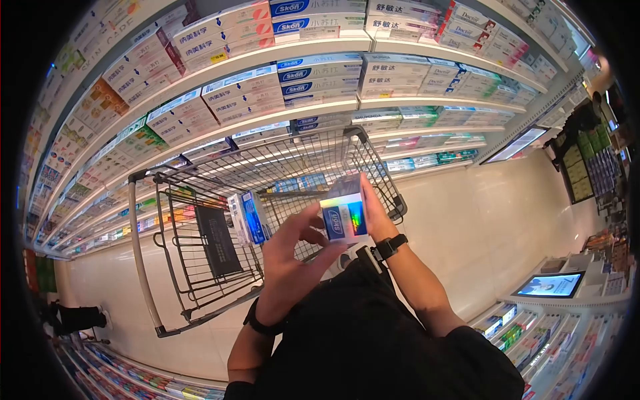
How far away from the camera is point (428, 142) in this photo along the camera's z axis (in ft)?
3.458

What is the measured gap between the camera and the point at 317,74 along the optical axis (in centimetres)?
47.5

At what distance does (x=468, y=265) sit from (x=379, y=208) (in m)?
1.452

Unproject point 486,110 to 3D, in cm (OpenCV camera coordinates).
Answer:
(83.3, -51.3, 76.2)

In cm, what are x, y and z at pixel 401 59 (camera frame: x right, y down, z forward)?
(21.3, -44.5, 47.1)

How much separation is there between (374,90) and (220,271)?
2.591 feet

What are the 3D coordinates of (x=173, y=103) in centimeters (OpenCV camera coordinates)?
(-45.1, -29.9, 40.3)

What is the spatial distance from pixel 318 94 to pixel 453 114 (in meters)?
0.672

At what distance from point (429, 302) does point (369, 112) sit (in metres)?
0.738

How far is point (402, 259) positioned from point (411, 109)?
2.314ft

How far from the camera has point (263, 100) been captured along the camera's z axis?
1.709 feet

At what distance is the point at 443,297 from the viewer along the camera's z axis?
32.5 centimetres

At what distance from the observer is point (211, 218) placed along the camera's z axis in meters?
0.668

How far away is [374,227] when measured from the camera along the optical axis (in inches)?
16.24

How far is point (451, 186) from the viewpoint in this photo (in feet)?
4.951

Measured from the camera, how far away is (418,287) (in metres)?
0.350

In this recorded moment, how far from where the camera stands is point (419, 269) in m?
0.363
